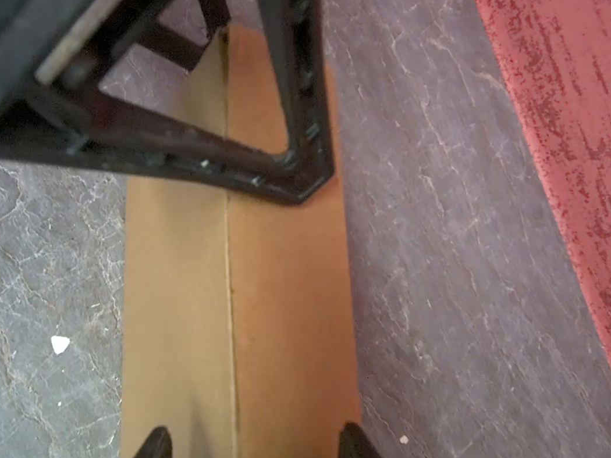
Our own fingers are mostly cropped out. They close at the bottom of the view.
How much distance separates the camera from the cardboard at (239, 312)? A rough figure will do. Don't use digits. Ten centimetres.
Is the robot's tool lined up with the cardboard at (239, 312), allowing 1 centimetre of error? No.
